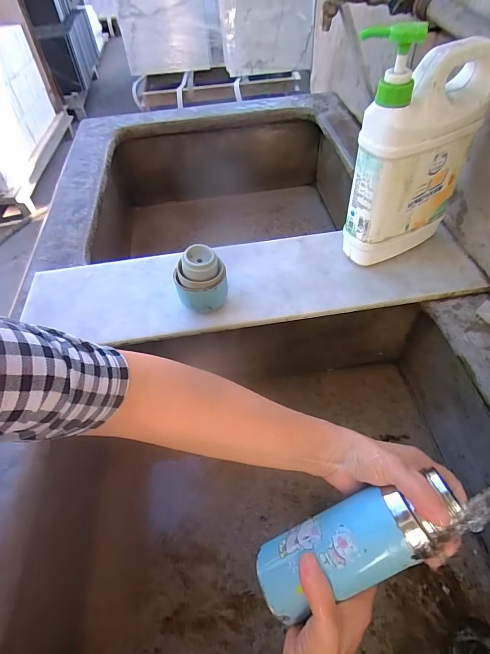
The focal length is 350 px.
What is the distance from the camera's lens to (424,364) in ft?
1.788

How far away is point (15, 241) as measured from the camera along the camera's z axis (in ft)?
6.686

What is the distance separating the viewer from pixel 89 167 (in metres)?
0.741

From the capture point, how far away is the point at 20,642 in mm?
446

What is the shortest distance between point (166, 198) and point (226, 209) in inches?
7.03

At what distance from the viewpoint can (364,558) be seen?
0.284 m

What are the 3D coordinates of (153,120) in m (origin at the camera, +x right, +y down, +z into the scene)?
(-0.224, -0.511, 0.885)

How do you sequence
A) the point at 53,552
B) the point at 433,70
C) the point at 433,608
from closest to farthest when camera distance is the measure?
the point at 433,70
the point at 433,608
the point at 53,552

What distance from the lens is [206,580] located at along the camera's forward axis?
466mm

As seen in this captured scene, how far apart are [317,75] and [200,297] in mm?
973

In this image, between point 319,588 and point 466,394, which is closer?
point 319,588

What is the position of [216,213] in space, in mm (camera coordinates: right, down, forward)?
(-78, -320, 1000)

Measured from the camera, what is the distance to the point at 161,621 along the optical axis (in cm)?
45.0

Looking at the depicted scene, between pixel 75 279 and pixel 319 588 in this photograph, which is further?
pixel 75 279

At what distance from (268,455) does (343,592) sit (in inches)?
5.03

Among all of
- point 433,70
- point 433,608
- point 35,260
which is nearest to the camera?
point 433,70

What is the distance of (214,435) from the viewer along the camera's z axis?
0.309 m

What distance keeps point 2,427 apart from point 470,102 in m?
0.502

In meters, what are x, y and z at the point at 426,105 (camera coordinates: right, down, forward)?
(0.179, -0.219, 0.348)

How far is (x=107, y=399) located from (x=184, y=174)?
845 mm

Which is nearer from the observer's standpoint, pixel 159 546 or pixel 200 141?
pixel 159 546

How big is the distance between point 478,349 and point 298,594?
0.321 metres

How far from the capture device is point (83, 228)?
605 millimetres
